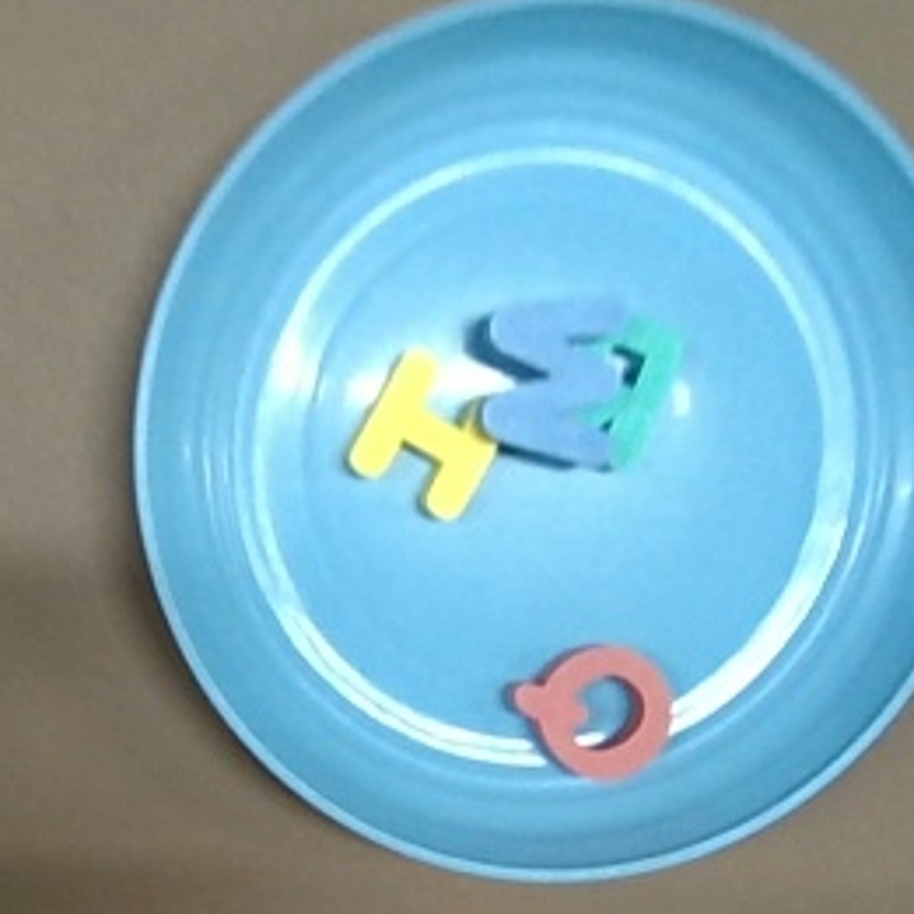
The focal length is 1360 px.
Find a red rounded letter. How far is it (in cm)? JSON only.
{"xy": [597, 712], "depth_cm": 32.6}
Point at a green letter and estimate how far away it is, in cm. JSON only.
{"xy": [642, 390], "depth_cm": 31.5}
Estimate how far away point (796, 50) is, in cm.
29.2
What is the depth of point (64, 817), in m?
0.326
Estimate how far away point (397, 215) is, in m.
0.308
